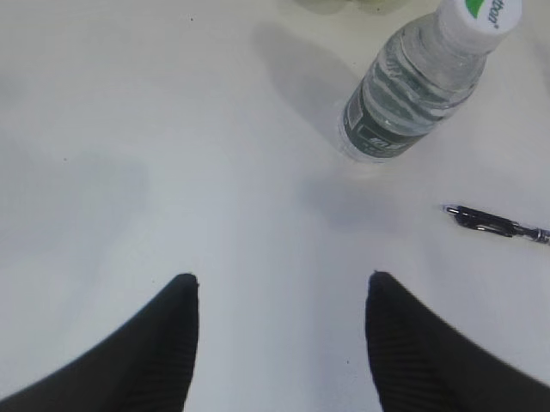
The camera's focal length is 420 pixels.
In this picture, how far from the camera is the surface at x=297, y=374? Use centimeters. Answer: 31.0 centimeters
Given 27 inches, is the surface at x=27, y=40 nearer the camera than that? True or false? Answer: true
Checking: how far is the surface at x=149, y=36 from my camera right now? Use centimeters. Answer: 35.1 centimeters
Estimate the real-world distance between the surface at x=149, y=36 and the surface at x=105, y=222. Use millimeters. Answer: 157 millimeters
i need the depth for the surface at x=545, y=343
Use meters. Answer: 0.333 meters
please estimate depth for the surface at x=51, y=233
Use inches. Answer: 12.3 inches
